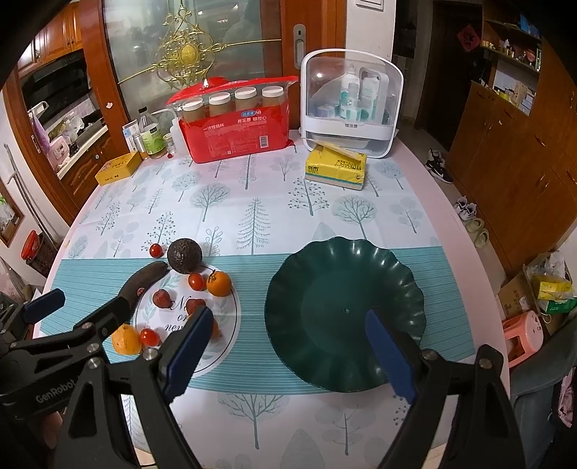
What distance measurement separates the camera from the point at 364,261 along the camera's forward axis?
1.142 ft

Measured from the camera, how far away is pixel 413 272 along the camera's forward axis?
0.345 m

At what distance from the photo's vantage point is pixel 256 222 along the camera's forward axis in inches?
16.64

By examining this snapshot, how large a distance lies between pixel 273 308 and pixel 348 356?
0.408ft

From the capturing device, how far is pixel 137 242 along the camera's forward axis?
40.3cm

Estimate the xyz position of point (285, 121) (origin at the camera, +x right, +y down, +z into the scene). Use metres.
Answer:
(-0.010, -0.339, 0.521)

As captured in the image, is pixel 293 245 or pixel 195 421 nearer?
pixel 195 421

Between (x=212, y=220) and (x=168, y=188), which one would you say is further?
(x=168, y=188)

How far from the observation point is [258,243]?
39.4cm

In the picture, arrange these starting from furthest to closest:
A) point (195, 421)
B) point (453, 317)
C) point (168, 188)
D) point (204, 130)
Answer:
point (168, 188) → point (204, 130) → point (453, 317) → point (195, 421)

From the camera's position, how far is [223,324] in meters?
0.306

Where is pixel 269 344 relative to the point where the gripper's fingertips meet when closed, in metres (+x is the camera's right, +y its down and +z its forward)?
(-0.030, 0.100, 0.160)

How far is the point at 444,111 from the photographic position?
1.896m

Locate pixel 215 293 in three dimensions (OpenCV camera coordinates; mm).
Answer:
(-113, 69, 317)

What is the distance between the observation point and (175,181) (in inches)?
20.67

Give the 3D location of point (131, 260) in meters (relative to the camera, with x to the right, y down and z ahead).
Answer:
(-0.333, 0.026, 0.377)

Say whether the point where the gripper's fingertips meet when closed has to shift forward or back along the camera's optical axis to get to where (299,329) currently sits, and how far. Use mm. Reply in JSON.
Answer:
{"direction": "forward", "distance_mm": 164}

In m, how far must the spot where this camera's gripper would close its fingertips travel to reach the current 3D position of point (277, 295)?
0.185

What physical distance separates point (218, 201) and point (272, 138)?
0.780 feet

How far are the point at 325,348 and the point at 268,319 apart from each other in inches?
3.45

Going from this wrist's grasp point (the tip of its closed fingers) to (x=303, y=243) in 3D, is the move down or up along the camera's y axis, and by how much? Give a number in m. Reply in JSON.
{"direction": "up", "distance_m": 0.045}

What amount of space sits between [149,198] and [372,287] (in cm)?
56.5

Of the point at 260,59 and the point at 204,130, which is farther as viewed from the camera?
the point at 260,59

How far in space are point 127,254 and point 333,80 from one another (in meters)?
0.648

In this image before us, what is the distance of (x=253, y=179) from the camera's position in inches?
19.89

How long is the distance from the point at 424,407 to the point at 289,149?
633 mm

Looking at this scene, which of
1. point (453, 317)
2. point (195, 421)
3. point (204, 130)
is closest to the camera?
point (195, 421)
